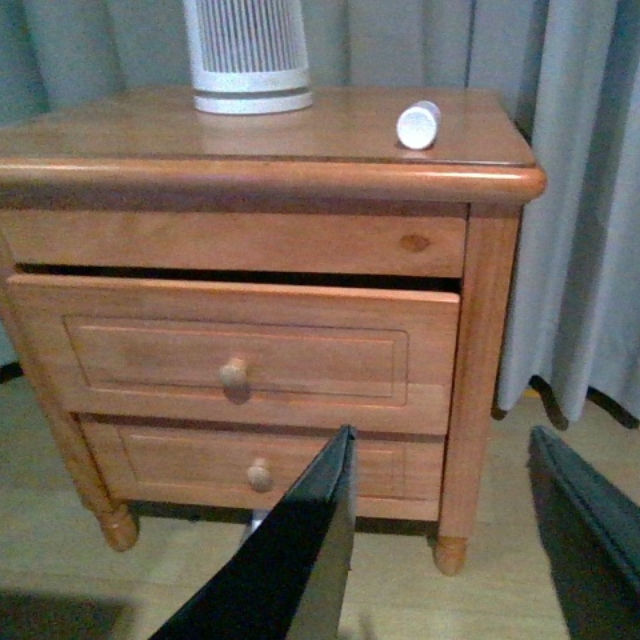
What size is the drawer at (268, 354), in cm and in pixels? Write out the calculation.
Actual span ~ 40.0 cm
Edges: (30, 342), (452, 364)
Span in pixels = sqrt((452 - 30)**2 + (364 - 342)**2) = 423 px
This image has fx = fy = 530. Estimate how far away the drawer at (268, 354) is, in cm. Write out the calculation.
Depth = focal length * actual span / span in pixels = 530 * 40.0 / 423 = 50.1 cm
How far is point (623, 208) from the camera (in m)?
0.689
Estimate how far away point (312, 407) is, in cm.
50.1
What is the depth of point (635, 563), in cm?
6.5
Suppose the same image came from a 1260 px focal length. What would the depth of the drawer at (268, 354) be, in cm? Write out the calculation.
Depth = focal length * actual span / span in pixels = 1260 * 40.0 / 423 = 119.1 cm
